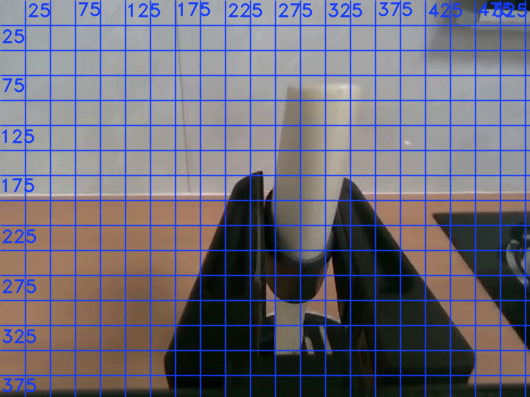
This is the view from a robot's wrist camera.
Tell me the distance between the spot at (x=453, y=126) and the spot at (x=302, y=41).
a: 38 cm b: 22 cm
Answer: a
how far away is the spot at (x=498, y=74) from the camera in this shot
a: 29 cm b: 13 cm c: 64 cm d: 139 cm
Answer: c
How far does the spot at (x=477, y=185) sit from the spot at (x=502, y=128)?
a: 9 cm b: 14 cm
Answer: b
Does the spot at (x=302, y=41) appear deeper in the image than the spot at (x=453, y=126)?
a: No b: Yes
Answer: a
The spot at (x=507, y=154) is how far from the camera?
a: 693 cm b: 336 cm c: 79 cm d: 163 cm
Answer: c
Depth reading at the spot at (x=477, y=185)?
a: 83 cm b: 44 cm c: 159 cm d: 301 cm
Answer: a
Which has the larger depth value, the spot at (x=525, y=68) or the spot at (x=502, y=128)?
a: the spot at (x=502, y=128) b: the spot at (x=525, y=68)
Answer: a
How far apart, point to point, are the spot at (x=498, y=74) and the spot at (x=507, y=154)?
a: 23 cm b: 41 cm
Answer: a
